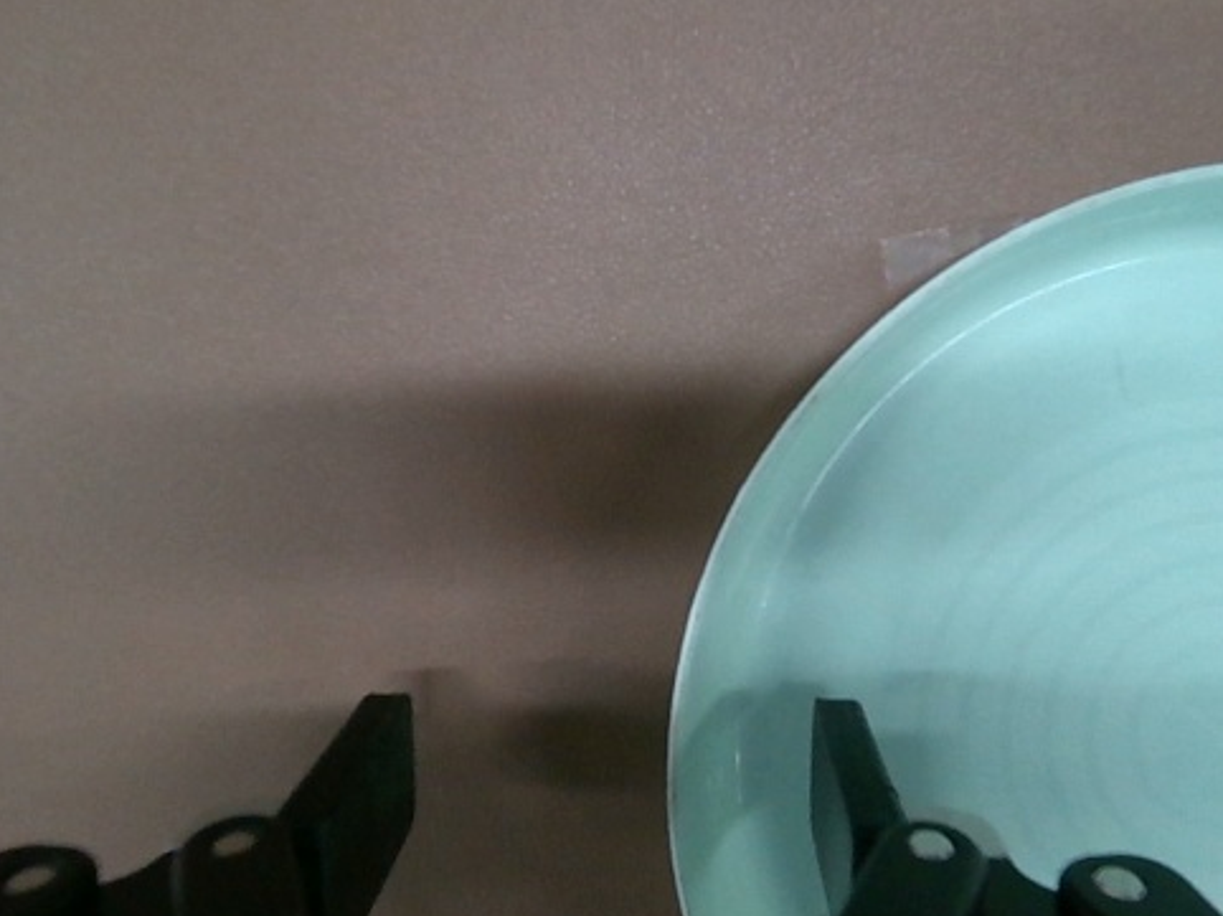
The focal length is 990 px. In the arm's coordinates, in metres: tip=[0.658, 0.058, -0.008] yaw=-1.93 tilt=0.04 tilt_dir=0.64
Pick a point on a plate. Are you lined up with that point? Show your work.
Plate: pixel (1021, 615)
Going straight down, the gripper lands at: (611, 743)
Gap right in the picture ≈ 0.068 m
Gap up in the picture ≈ 0.021 m
Picture right, in the arm's axes = (cos(yaw), sin(yaw)) = (cos(-1.93), sin(-1.93)) = (-0.352, -0.936)
Picture up, in the arm's axes = (-sin(yaw), cos(yaw)) = (0.936, -0.352)
Move = gap right × picture right + gap up × picture up = 0.068 × (-0.352, -0.936) + 0.021 × (0.936, -0.352) = (-0.004, -0.071) m
New position = tip + move = (0.658, 0.058) + (-0.004, -0.071) = (0.654, -0.013) m
Distance to move = √((-0.004)² + (-0.071)²) = 0.071 m
Lined up (within 0.02 m)? 0.071 ≥ 0.02, so no
